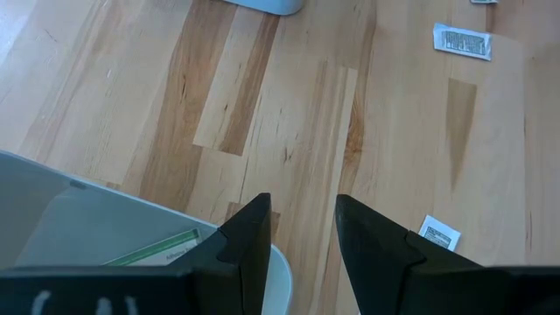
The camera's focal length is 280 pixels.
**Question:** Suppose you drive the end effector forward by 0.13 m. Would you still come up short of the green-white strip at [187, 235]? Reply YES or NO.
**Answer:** NO

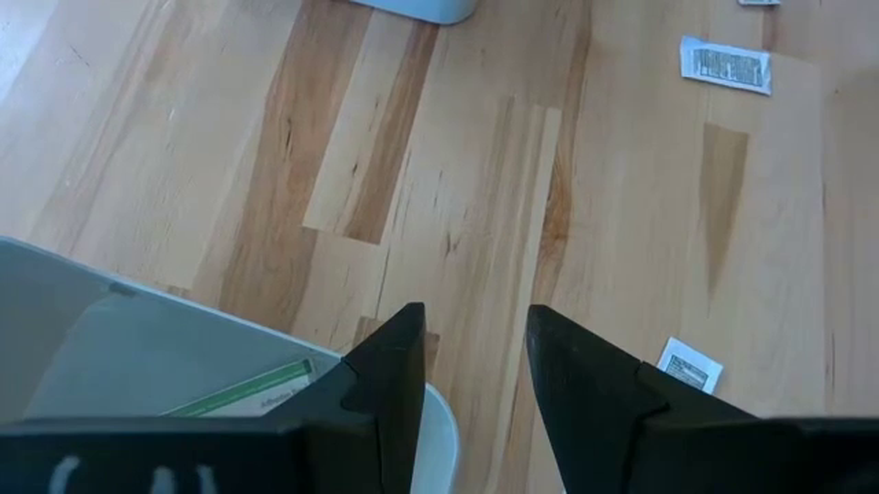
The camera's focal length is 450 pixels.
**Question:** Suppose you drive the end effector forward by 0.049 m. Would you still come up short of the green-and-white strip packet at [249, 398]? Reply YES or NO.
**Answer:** YES

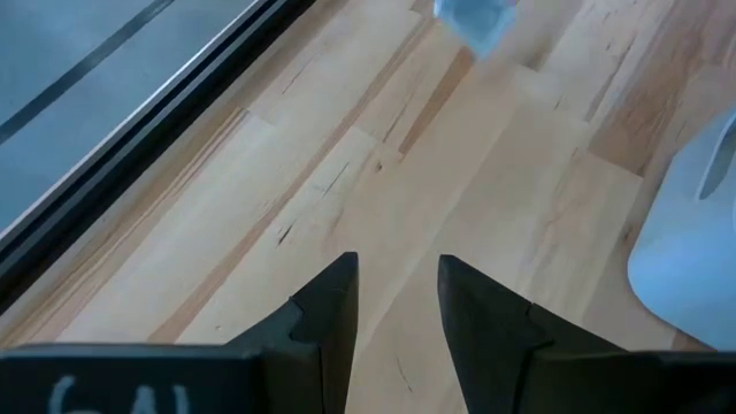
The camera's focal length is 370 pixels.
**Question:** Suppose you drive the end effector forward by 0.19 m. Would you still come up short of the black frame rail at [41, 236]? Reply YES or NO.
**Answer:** NO

